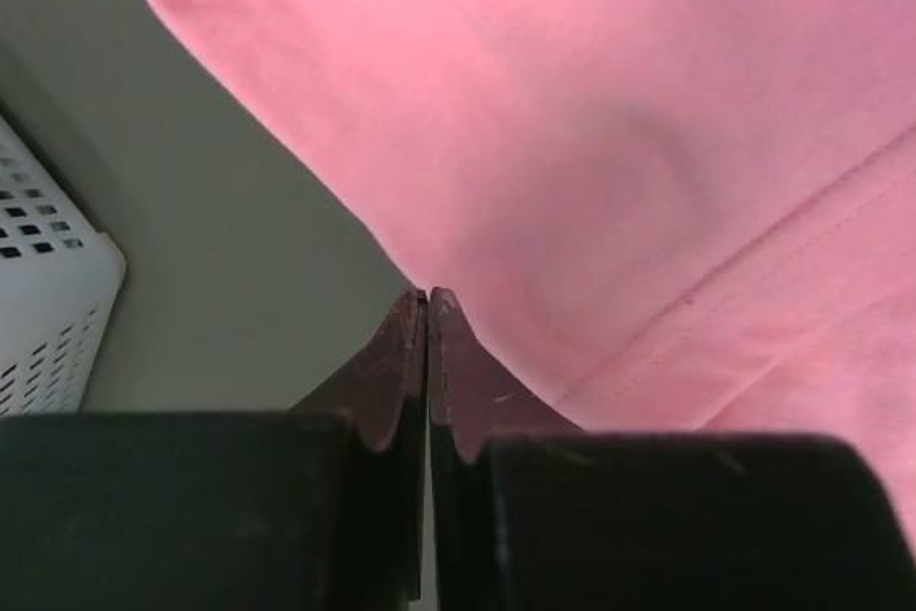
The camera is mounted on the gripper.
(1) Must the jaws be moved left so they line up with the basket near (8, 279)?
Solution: Yes.
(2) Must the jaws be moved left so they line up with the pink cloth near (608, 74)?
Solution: No.
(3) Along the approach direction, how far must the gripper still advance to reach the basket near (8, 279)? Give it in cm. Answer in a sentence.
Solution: The axial distance from the jaws to the basket near (8, 279) is 5.2 cm.
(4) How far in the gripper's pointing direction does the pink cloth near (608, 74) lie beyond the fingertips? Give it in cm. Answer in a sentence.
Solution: Counting only the direction the gripper points, the pink cloth near (608, 74) is ahead of the jaw tips by 3.7 cm.
